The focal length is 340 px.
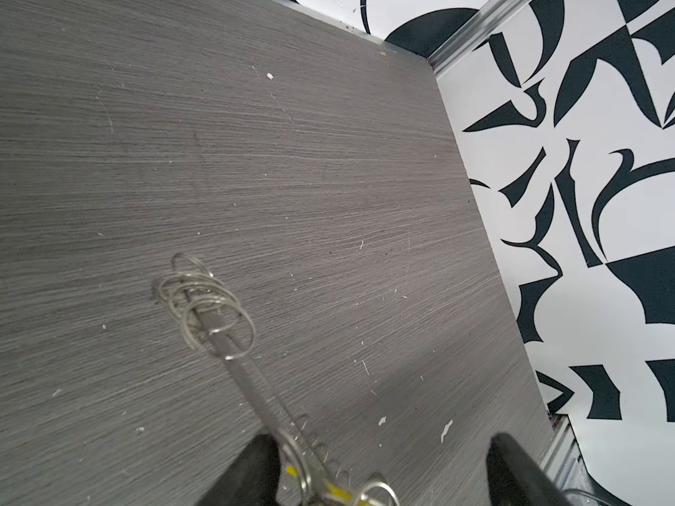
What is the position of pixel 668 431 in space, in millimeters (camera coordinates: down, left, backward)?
(282, -554, -502)

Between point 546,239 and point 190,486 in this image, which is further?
point 546,239

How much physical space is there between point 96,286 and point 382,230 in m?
0.306

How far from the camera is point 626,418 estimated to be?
1.788 ft

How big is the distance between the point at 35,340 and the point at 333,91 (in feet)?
1.307

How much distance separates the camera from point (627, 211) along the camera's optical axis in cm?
51.1

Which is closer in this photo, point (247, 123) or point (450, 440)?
point (247, 123)

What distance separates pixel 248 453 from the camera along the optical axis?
0.277 feet

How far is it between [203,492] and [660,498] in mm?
744

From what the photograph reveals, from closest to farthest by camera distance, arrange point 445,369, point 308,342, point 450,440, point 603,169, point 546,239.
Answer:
point 308,342
point 450,440
point 445,369
point 603,169
point 546,239

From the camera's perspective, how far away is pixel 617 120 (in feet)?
1.663

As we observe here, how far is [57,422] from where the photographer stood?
0.232 metres

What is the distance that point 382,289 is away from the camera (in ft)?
1.402

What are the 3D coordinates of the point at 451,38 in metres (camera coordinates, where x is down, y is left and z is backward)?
(-0.406, -0.232, -0.674)

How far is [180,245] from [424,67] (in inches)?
22.64

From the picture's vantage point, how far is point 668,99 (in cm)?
45.7

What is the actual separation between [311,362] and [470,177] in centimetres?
55.0

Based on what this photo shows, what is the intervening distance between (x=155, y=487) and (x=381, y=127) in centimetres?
46.9

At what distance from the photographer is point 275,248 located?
35.5cm

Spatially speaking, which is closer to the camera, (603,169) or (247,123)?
(247,123)

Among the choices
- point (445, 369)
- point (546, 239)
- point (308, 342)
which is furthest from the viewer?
point (546, 239)

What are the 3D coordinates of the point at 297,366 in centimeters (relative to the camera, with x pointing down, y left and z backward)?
(10.2, 3.6, -33.2)

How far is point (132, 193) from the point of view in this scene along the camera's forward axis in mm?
294
